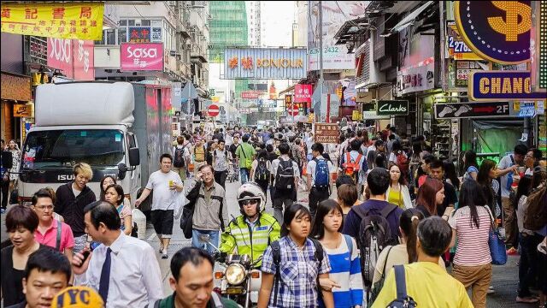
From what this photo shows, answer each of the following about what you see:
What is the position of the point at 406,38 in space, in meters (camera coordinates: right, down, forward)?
(4.17, -3.60, 24.08)

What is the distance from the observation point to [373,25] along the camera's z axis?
96.2ft

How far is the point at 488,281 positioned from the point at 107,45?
38461 millimetres

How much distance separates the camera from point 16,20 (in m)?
10.9

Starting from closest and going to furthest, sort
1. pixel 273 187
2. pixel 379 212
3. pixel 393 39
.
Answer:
pixel 379 212
pixel 273 187
pixel 393 39

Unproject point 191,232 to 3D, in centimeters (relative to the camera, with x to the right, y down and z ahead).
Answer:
(-109, 103, 1016)

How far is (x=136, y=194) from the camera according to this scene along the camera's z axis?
15.2 metres

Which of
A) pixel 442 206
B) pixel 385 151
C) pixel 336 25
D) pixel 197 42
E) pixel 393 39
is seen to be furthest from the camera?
pixel 197 42

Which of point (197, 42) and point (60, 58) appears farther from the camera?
point (197, 42)

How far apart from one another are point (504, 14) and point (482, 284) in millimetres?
2616

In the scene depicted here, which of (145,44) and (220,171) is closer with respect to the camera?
(220,171)

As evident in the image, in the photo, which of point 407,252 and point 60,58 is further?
point 60,58

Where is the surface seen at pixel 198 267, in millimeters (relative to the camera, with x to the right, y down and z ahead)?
(-374, 566, 3836)

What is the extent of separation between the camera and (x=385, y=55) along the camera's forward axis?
89.5ft

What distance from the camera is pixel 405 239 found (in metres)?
6.17

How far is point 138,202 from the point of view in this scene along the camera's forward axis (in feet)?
38.4

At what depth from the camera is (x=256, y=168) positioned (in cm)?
1758

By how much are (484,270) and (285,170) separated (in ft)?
23.6

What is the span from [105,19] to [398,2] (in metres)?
21.9

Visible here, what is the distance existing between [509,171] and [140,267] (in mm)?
8749

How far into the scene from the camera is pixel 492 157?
16.5m

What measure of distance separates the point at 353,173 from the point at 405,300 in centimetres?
1330

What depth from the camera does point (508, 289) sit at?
1016 centimetres
